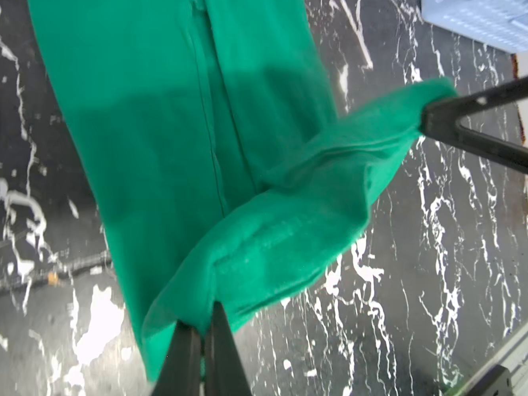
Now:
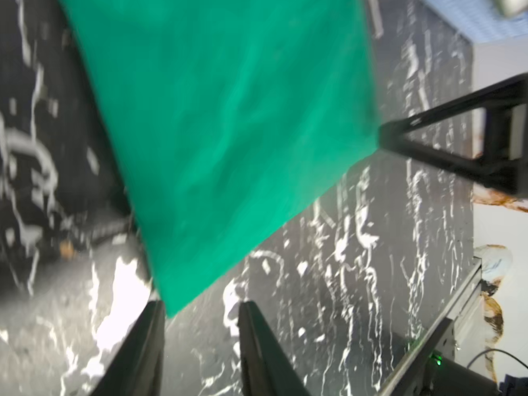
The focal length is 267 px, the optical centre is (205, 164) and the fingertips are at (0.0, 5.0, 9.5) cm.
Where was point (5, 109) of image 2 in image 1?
[8, 176]
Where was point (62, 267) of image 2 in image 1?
[48, 291]
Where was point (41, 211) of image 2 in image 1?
[33, 248]
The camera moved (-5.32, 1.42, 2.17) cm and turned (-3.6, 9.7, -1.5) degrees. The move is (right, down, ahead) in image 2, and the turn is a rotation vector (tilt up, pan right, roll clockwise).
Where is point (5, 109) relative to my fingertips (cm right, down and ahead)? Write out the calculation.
In image 1: (8, 176)
Lens distortion: small
With the camera's turn undone = (8, 176) rotated by (3.6, -9.7, 1.5) degrees = (-73, 153)
Disparity in x = -73 − 5 = -78 px
Pixels from centre = -73 − 205 = -278 px
Depth = (focal length × move right − pixels from centre × move ahead) / disparity = (267 × (-5.32) − (-278) × 2.17) / (-78) = (-1420.44 − (-603.26)) / (-78) = -817.18 / (-78) = 10.5 cm
Right of the camera ≈ -7.9 cm
Down from the camera ≈ -2.0 cm
From the fingertips = (right, down, depth) − fingertips = (-7.9, -2.0, 10.5) − (0.0, 5.0, 9.5) = (-7.9, -7.0, 1.0) cm
Would closing now pinch that exact spot? no
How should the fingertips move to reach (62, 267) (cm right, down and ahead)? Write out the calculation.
In image 1: (48, 291)
Lens distortion: small
With the camera's turn undone = (48, 291) rotated by (3.6, -9.7, 1.5) degrees = (-18, 280)
Disparity in x = -18 − 62 = -80 px
Pixels from centre = -18 − 205 = -223 px
Depth = (focal length × move right − pixels from centre × move ahead) / disparity = (267 × (-5.32) − (-223) × 2.17) / (-80) = (-1420.44 − (-483.91)) / (-80) = -936.53 / (-80) = 11.7 cm
Right of the camera ≈ -6.3 cm
Down from the camera ≈ 4.2 cm
From the fingertips = (right, down, depth) − fingertips = (-6.3, 4.2, 11.7) − (0.0, 5.0, 9.5) = (-6.3, -0.8, 2.2) cm
Would closing now pinch that exact spot? no
